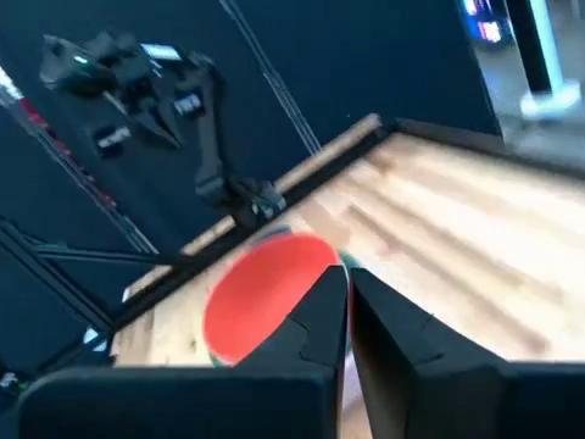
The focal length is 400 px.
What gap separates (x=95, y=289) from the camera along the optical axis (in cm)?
84.7

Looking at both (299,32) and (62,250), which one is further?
(299,32)

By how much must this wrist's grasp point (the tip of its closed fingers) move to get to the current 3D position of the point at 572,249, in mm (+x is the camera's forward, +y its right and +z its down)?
(352, 324, 18)

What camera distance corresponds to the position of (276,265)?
560 mm

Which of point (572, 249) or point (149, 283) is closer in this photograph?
point (572, 249)

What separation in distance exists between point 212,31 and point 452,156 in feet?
2.537

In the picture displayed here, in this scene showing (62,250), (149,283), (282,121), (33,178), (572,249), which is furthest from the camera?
(282,121)

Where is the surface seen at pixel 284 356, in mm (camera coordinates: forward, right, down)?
(60, -1, 21)

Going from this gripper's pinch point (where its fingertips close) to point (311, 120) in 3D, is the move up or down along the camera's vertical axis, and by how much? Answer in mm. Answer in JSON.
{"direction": "up", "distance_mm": 358}

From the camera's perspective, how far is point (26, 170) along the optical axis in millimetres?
1082

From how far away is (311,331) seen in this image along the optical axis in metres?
0.068

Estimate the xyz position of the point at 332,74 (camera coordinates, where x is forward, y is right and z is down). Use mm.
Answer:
(1332, 135, -489)

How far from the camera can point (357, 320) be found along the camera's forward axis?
0.090 metres

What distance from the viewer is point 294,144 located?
1.348m

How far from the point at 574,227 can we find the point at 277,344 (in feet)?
1.842

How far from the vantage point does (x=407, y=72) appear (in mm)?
1431

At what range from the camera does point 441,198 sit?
69.1 cm

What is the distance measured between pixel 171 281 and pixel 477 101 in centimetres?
138.3

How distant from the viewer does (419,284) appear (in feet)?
1.719

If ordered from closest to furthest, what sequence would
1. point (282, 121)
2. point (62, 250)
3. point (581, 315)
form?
1. point (581, 315)
2. point (62, 250)
3. point (282, 121)

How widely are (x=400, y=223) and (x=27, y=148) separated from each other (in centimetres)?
99.2

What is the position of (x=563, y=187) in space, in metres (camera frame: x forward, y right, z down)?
(0.570, 0.407, -0.048)

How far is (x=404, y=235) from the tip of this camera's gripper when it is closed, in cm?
55.6

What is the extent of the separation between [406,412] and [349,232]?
67.1 cm

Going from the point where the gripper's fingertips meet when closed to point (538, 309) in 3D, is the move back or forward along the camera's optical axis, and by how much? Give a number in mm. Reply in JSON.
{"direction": "forward", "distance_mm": 302}

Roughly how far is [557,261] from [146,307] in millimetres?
725

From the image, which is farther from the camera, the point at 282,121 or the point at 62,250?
the point at 282,121
